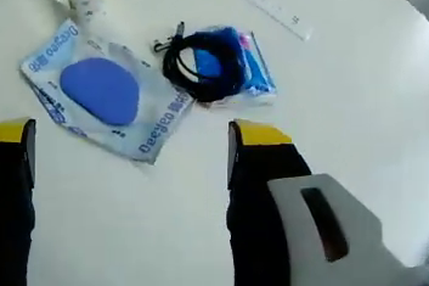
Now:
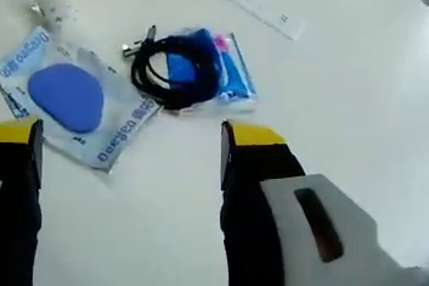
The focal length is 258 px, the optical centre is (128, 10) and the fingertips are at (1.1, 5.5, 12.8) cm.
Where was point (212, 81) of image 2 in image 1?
[238, 76]
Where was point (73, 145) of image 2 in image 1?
[113, 138]
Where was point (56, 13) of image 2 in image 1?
[88, 7]
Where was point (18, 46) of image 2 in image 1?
[48, 40]
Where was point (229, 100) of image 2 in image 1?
[254, 94]
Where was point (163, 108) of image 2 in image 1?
[197, 101]
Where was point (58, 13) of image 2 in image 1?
[91, 7]
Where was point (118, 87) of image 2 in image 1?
[153, 80]
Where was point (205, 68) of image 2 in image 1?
[230, 64]
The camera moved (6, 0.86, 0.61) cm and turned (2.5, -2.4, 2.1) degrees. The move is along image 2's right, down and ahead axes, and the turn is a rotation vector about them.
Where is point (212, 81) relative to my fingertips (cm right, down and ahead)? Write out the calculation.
In image 1: (238, 76)
Lens distortion: too large to triangulate
Depth ≈ 30.5 cm
Right of the camera ≈ 10.7 cm
Down from the camera ≈ 8.9 cm
From the fingertips = (right, down, depth) - fingertips = (10.7, 8.9, 30.5) - (1.1, 5.5, 12.8) = (9.6, 3.4, 17.7) cm
Is that point where the fingertips would close? no
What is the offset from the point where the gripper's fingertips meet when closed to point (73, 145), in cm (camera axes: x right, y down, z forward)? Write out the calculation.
In image 1: (113, 138)
Lens distortion: too large to triangulate
Depth ≈ 25.2 cm
Right of the camera ≈ -6.0 cm
Down from the camera ≈ 14.8 cm
From the fingertips = (right, down, depth) - fingertips = (-6.0, 14.8, 25.2) - (1.1, 5.5, 12.8) = (-7.1, 9.3, 12.4) cm
Is that point where the fingertips would close? no
